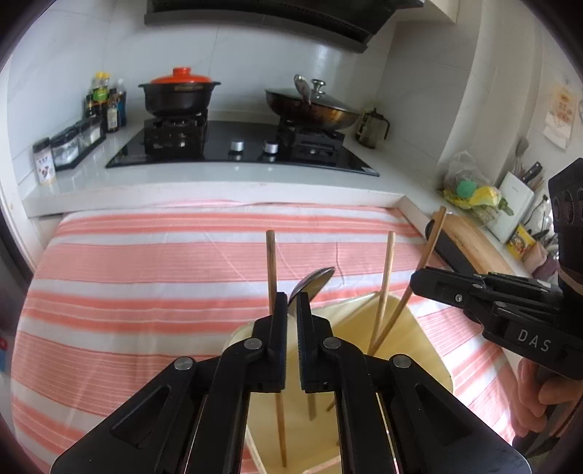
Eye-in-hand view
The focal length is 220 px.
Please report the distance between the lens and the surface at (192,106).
50.2 centimeters
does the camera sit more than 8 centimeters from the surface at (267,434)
Yes
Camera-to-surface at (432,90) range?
59.5 centimeters
